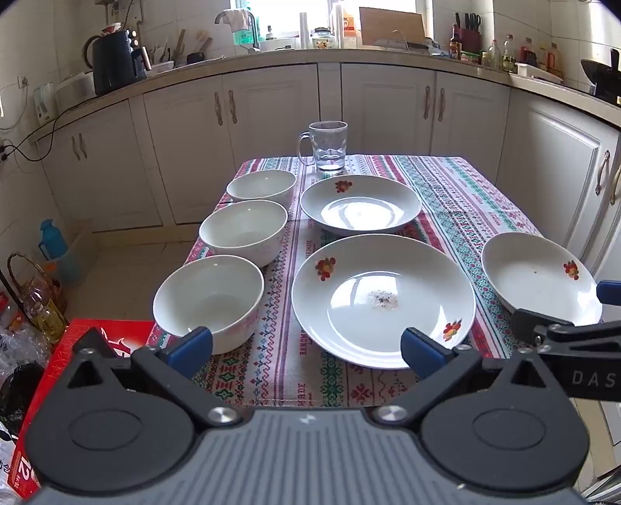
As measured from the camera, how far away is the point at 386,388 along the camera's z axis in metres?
0.220

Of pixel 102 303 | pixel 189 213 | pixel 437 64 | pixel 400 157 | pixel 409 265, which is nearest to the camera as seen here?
pixel 409 265

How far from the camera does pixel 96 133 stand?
101.2 centimetres

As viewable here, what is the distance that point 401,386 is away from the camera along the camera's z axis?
220 millimetres

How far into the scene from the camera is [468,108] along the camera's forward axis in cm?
94.2

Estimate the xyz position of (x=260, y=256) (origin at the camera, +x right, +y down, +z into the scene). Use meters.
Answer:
(-0.054, -0.007, 0.328)

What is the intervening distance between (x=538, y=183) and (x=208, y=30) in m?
1.717

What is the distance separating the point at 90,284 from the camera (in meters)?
1.190

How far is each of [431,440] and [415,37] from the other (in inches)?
65.80

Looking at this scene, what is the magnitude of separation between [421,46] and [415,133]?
608mm

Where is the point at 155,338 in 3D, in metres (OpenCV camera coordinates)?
(-0.164, 0.083, 0.274)

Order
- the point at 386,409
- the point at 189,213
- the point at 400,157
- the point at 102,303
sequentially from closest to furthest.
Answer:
the point at 386,409 → the point at 400,157 → the point at 102,303 → the point at 189,213

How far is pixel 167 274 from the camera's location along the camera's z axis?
1236 mm

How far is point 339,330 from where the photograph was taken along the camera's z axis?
266mm

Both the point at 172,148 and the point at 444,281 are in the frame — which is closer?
the point at 444,281

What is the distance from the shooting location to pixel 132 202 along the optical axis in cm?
126.6

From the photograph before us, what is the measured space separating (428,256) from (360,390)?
0.564ft

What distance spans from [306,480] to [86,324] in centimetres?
63.3

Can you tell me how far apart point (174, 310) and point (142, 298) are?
1.048m

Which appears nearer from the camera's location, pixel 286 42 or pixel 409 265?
pixel 409 265

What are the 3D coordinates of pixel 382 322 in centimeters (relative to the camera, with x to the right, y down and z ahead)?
(7.2, 5.8, 27.2)

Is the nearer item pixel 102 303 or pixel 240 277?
pixel 240 277

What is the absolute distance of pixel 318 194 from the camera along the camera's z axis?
0.460 meters
